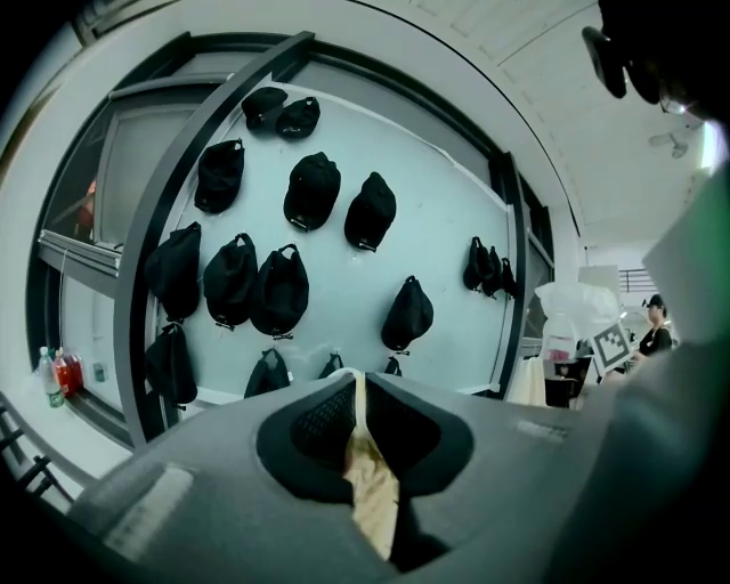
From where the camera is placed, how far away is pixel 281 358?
1.509 feet

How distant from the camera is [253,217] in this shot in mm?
448

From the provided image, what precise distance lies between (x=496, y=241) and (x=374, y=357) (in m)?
0.988

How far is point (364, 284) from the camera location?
1.860 feet

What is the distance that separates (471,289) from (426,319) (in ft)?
1.336

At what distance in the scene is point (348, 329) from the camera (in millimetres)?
546

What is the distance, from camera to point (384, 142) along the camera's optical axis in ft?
2.011

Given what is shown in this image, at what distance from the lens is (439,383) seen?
0.689m

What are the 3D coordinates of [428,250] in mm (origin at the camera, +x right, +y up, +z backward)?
(276, 153, -665)

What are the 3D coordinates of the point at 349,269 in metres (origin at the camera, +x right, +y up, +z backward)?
(-0.034, 0.059, -0.550)

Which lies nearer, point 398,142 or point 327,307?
point 327,307

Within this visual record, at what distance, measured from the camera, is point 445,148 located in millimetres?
876

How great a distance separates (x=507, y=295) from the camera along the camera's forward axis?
889mm

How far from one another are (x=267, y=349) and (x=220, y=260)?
0.911 feet

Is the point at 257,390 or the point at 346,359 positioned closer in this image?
the point at 257,390

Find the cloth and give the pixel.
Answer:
(371, 489)

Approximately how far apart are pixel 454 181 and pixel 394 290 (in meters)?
0.689

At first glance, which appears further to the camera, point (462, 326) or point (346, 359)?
point (462, 326)
